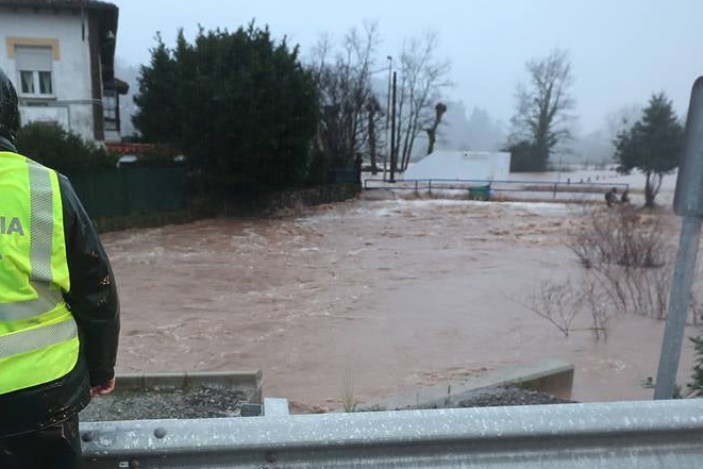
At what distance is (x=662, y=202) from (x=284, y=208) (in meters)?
20.7

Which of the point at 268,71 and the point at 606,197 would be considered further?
the point at 606,197

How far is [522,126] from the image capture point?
2893 inches

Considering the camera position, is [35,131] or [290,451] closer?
[290,451]

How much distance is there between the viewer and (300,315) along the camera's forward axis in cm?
1153

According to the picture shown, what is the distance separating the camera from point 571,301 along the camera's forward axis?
11944 millimetres

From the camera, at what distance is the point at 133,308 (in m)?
11.8

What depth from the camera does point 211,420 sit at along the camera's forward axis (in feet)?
6.98

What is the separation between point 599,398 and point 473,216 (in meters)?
22.7

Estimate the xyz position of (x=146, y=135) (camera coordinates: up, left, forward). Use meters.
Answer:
(4.31, 9.10, 29.62)

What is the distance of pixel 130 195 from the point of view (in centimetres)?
2271

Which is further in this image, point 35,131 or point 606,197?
point 606,197

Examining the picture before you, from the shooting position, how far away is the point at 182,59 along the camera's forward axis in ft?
84.1

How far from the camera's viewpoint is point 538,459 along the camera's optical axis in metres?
2.41

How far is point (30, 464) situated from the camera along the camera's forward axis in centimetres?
177

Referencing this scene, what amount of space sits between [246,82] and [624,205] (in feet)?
42.5

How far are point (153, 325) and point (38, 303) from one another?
30.2ft

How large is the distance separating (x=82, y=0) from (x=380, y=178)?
34864 millimetres

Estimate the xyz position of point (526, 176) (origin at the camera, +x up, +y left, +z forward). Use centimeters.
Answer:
(462, -1437, 6061)

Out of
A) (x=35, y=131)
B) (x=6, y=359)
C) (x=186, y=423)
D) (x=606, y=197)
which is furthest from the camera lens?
(x=606, y=197)

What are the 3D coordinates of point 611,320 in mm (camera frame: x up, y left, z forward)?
(-1331, -3801, 10611)

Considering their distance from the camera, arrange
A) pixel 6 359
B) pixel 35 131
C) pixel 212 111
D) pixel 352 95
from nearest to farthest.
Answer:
pixel 6 359 → pixel 35 131 → pixel 212 111 → pixel 352 95

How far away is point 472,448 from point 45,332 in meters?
1.46
